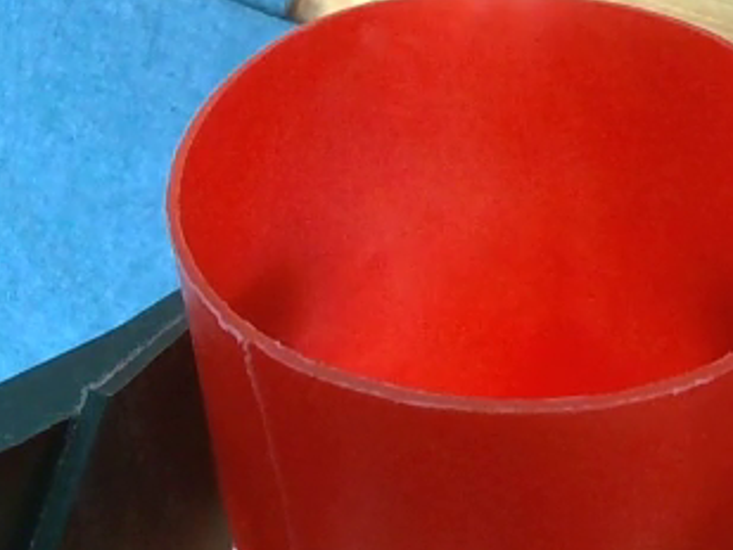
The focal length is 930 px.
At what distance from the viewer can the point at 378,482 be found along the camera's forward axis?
0.088 m

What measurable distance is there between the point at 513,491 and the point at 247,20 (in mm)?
192

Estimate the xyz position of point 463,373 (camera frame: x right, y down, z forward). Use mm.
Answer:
(17, 17, 165)

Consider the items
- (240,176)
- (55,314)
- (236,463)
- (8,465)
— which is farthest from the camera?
(55,314)

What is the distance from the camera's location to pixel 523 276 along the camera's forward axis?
0.511 feet

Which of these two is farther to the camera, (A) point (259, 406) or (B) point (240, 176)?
(B) point (240, 176)

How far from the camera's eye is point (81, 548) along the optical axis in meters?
0.090

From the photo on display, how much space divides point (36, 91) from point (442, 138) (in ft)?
0.531

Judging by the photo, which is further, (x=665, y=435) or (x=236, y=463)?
(x=236, y=463)

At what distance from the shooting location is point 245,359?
0.293 feet

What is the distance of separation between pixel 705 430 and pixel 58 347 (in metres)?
0.226

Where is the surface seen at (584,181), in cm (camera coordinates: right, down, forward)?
(3.5, -1.5, 14.3)

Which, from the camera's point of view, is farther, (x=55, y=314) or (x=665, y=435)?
(x=55, y=314)

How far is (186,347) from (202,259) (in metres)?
0.010

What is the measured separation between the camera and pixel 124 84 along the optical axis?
0.260 m

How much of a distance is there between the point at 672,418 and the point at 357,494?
0.030 m

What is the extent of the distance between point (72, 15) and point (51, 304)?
0.080 m

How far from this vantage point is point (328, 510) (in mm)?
95

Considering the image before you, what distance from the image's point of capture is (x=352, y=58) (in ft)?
0.433

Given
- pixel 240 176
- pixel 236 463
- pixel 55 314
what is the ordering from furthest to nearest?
pixel 55 314 → pixel 240 176 → pixel 236 463

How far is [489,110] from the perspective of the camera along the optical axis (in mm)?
142

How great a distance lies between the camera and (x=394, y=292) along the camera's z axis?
6.08 inches

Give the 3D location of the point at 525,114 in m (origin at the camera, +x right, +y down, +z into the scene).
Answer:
(0.025, -0.025, 0.142)
